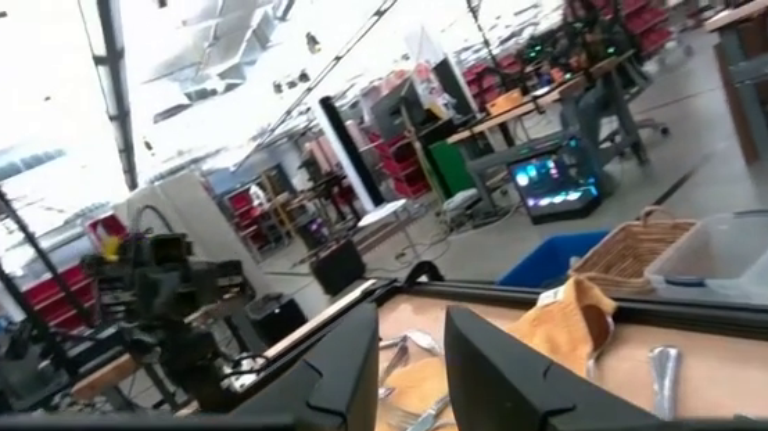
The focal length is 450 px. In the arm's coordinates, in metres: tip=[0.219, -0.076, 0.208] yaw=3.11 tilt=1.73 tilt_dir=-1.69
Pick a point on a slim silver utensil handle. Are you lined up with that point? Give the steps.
Slim silver utensil handle: pixel (664, 355)
Spot straight below the gripper: below the image
Error right in the image ≈ 0.146 m
Error up in the image ≈ 0.239 m
Image right, in the arm's axes = (cos(yaw), sin(yaw)) = (cos(3.11), sin(3.11)) = (-1.000, 0.032)
Image up, in the arm's axes = (-sin(yaw), cos(yaw)) = (-0.032, -1.000)
Move = error right · image right + error up · image up = 0.146 · (-1.000, 0.032) + 0.239 · (-0.032, -1.000) = (-0.154, -0.234) m
New position = tip + move = (0.219, -0.076) + (-0.154, -0.234) = (0.065, -0.310) m
Distance to move = √((-0.154)² + (-0.234)²) = 0.280 m
Lined up (within 0.02 m)? 0.280 ≥ 0.02, so no
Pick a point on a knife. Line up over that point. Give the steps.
Knife: pixel (423, 424)
Spot straight below the gripper: below the image
Error right in the image ≈ -0.064 m
Error up in the image ≈ 0.287 m
Image right, in the arm's axes = (cos(yaw), sin(yaw)) = (cos(3.11), sin(3.11)) = (-1.000, 0.032)
Image up, in the arm's axes = (-sin(yaw), cos(yaw)) = (-0.032, -1.000)
Move = error right · image right + error up · image up = -0.064 · (-1.000, 0.032) + 0.287 · (-0.032, -1.000) = (0.055, -0.289) m
New position = tip + move = (0.219, -0.076) + (0.055, -0.289) = (0.274, -0.365) m
Distance to move = √(0.055² + (-0.289)²) = 0.294 m
Lined up to begin with (within 0.02 m)? 0.294 ≥ 0.02, so no
